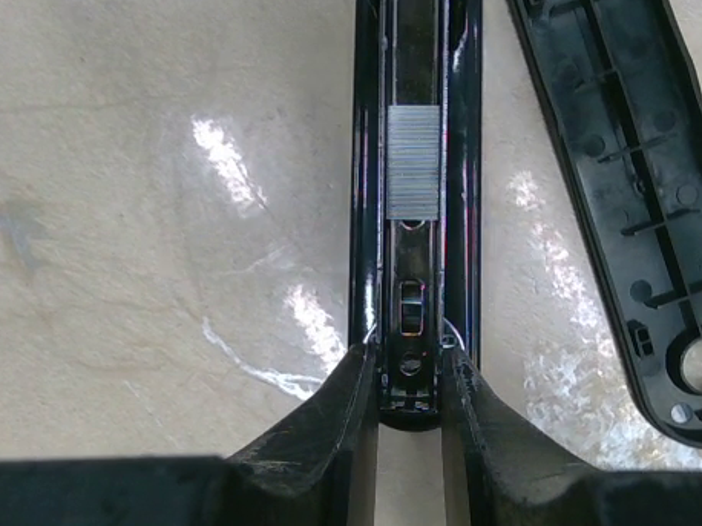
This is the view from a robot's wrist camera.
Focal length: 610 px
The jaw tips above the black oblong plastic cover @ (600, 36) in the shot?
No.

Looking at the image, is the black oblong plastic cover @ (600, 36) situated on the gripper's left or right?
Right.

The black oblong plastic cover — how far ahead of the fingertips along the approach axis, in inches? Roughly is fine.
Approx. 3 inches.

